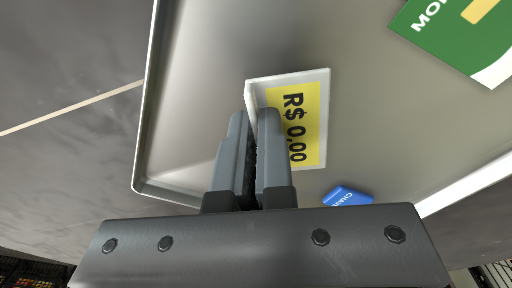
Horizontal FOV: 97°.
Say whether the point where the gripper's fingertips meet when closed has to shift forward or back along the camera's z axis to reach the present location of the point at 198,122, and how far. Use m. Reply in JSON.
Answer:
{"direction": "forward", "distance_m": 0.039}

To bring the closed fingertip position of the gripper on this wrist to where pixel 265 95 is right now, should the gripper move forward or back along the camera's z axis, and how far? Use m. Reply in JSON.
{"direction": "back", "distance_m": 0.018}

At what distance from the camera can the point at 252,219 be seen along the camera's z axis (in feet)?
0.216

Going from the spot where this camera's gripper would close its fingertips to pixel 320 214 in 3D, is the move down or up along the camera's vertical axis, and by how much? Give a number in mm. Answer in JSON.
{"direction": "down", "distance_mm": 25}

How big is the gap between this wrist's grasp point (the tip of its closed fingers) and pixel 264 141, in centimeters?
3.2

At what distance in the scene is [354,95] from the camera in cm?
15.0

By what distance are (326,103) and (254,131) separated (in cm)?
3.9

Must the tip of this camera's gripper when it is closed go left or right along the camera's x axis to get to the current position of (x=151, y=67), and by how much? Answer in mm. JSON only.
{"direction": "left", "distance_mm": 60}

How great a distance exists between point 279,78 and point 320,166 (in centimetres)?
6.9

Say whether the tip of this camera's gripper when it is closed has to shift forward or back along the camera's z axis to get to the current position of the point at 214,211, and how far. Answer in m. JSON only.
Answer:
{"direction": "back", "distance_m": 0.055}

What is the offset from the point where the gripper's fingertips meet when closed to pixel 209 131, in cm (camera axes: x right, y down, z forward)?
(-3.8, -0.5, 4.4)

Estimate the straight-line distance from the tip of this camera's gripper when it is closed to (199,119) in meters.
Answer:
0.059

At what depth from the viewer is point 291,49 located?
13.0cm

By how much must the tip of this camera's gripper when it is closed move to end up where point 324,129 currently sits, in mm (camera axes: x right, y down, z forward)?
(35, -3, -4)

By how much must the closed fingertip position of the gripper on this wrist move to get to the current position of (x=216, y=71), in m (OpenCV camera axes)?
(-0.027, -0.040, 0.010)

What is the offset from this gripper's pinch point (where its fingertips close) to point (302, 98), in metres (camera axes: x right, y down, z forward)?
(0.020, -0.017, -0.018)

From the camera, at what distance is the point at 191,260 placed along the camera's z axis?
0.199ft

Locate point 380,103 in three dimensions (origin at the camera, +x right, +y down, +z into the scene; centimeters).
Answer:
(8.3, -2.7, 15.3)

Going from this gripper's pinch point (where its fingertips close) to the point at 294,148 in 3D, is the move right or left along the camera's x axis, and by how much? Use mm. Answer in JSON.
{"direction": "right", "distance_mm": 21}

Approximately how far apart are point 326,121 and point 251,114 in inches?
1.69
